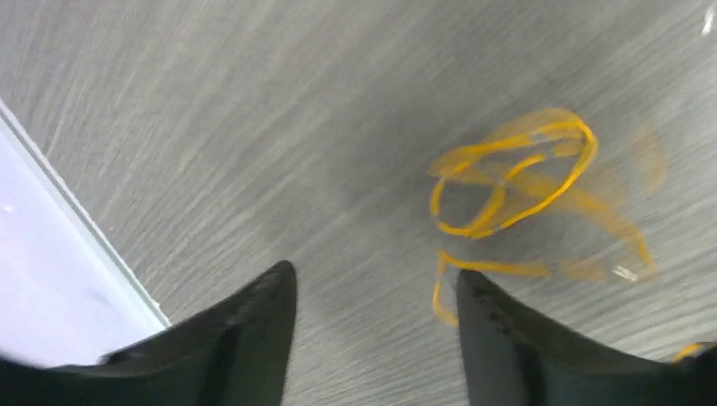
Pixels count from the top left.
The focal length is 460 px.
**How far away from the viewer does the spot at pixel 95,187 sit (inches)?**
10.0in

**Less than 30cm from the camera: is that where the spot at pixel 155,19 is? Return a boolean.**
true

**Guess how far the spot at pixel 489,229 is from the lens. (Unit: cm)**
14.9cm

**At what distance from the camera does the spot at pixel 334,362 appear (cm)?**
20.8cm

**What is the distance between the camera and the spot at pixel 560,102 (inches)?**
4.9in

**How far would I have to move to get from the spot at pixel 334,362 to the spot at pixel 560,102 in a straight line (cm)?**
14.6cm

